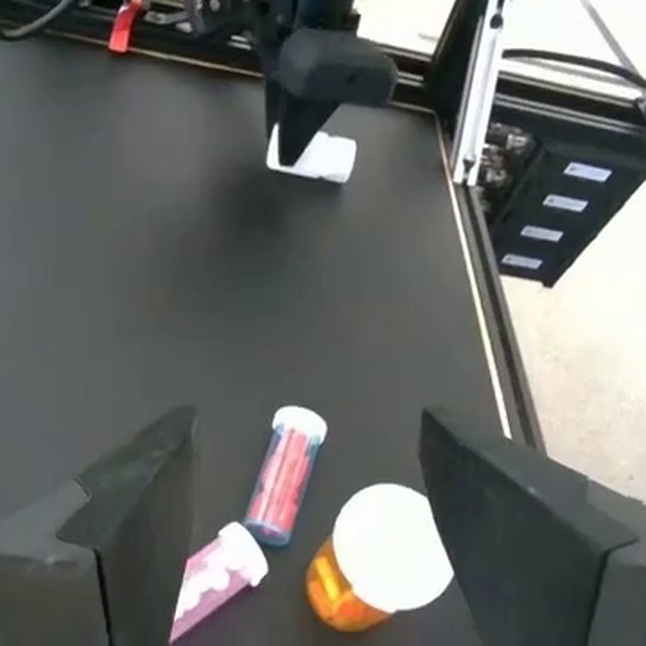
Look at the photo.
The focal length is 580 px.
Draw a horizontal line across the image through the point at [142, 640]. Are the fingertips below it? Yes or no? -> No.
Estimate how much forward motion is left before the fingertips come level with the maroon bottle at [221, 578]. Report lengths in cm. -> Approx. 9 cm.
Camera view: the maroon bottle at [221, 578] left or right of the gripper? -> The answer is left.
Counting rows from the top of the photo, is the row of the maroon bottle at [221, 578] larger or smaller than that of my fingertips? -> The row number is larger for the maroon bottle at [221, 578].
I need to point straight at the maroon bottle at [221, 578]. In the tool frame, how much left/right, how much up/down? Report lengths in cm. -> You'd move 3 cm left and 12 cm down.
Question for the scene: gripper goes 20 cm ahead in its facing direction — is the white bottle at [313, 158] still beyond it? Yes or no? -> yes
